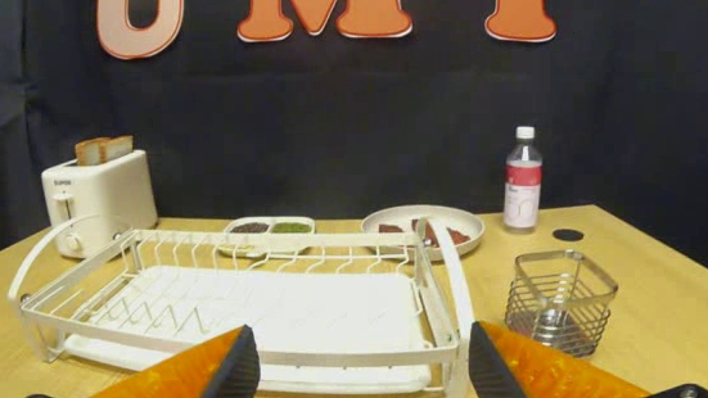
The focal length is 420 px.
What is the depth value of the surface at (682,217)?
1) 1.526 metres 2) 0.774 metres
2)

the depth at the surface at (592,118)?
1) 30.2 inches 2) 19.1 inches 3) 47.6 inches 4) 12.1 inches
1)

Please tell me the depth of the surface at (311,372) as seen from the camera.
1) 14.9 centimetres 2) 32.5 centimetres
2)

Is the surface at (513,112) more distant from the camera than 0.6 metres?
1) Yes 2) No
1)

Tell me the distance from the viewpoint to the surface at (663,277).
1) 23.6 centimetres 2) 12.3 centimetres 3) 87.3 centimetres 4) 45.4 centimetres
4)

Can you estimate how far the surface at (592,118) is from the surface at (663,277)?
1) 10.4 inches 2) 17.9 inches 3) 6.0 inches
2)

